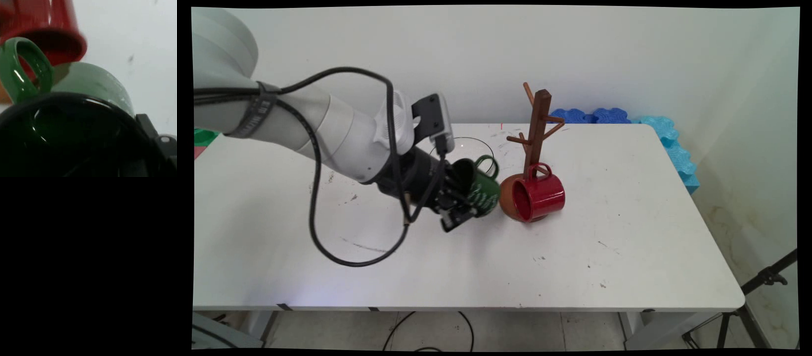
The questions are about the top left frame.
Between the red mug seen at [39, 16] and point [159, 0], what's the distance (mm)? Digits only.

210

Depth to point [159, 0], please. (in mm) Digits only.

429

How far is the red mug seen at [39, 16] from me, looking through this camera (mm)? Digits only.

281

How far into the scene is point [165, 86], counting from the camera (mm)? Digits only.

384

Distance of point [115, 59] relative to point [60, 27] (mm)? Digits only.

131

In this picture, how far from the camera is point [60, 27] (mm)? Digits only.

287

